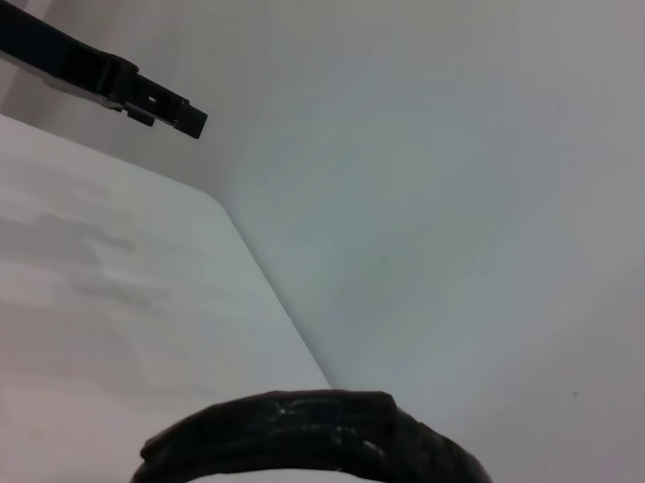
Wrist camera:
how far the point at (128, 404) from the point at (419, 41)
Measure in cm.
39.9 centimeters
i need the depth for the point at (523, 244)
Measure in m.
0.459 meters
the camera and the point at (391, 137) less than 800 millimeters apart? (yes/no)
Yes
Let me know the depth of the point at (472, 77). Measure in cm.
52.5 centimeters
